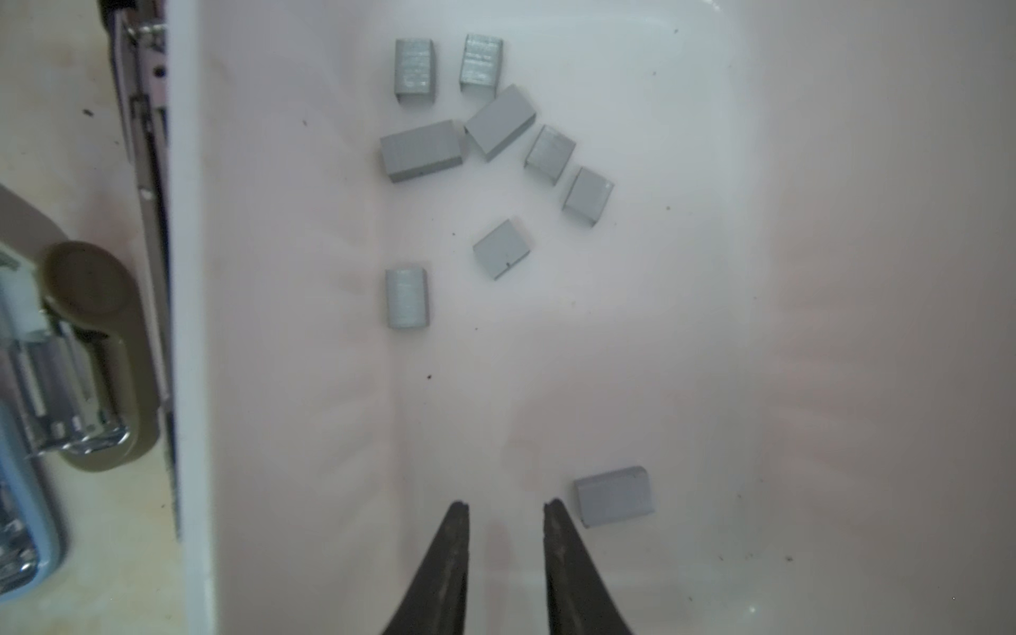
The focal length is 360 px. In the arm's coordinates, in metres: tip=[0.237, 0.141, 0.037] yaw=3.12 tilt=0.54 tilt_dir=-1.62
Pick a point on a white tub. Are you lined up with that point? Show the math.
White tub: at (763, 340)
Where the gripper would land: (499, 480)
Gap right in the picture ≈ 0.094 m
Gap up in the picture ≈ 0.045 m
Picture right, in the arm's axes = (cos(yaw), sin(yaw)) = (cos(3.12), sin(3.12)) = (-1.000, 0.022)
Picture up, in the arm's axes = (-sin(yaw), cos(yaw)) = (-0.022, -1.000)
Move = gap right × picture right + gap up × picture up = 0.094 × (-1.000, 0.022) + 0.045 × (-0.022, -1.000) = (-0.095, -0.043) m
Target = tip + move = (0.237, 0.141) + (-0.095, -0.043) = (0.142, 0.098) m
Distance to move = √((-0.095)² + (-0.043)²) = 0.104 m
Lined up (within 0.02 m)? 0.104 ≥ 0.02, so no
